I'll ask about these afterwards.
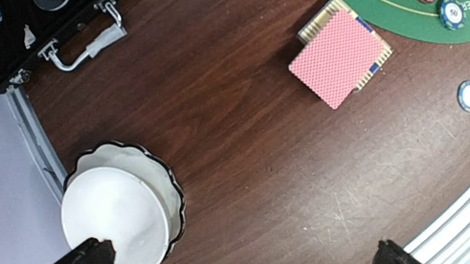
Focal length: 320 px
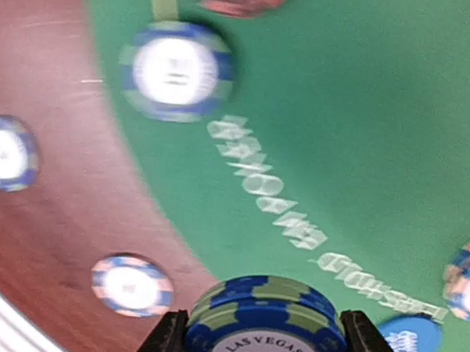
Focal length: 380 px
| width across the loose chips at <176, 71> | 4.5 centimetres |
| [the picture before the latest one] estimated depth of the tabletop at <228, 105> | 35.5 centimetres |
